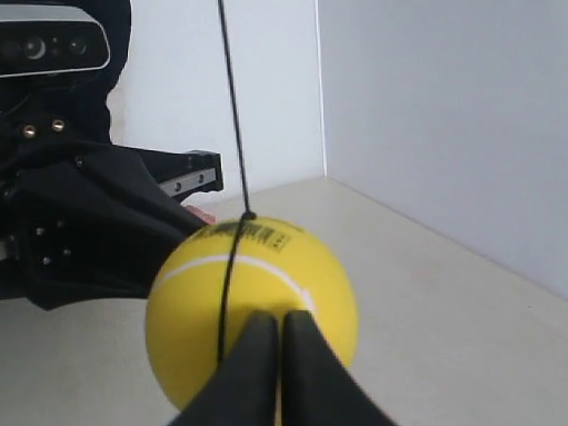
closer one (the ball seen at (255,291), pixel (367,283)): The ball seen at (255,291).
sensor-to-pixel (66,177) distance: 22 centimeters.
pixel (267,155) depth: 92 centimeters.
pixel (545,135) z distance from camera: 53 centimeters.
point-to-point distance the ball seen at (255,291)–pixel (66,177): 13 centimeters.
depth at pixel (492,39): 56 centimeters.
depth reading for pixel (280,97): 89 centimeters.
